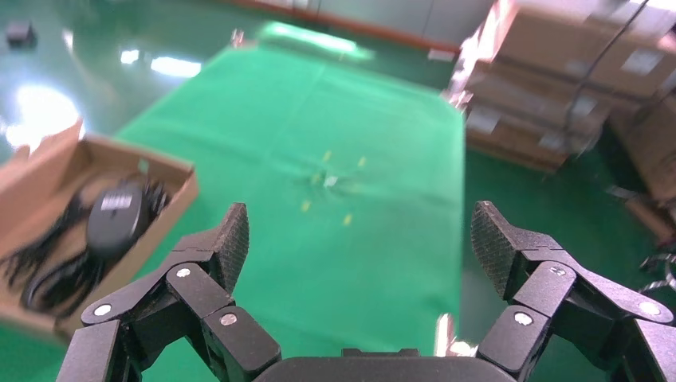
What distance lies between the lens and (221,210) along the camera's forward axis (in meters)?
0.453

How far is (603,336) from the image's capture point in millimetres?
94

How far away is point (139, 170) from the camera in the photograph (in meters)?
0.452
